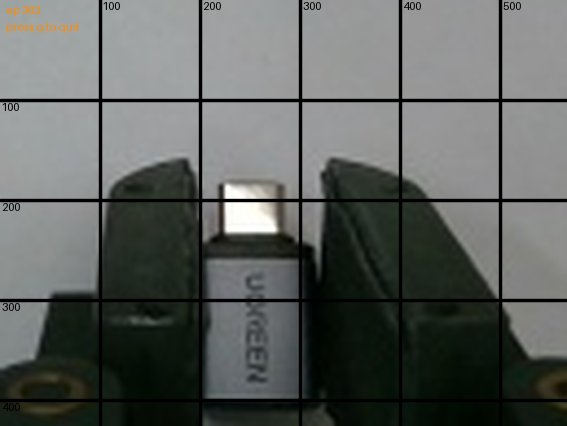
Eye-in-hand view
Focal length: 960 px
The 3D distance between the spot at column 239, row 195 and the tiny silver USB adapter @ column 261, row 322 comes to 14 millimeters.
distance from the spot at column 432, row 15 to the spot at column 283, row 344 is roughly 62 millimeters
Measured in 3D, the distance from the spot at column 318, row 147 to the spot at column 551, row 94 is 32 millimeters.
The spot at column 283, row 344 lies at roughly 89 millimeters from the camera.
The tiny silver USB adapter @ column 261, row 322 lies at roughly 89 millimeters from the camera.
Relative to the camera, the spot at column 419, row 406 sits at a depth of 72 millimeters.
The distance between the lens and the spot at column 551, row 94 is 130 millimeters.
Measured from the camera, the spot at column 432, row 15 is 132 millimeters away.
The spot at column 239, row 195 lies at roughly 97 millimeters from the camera.
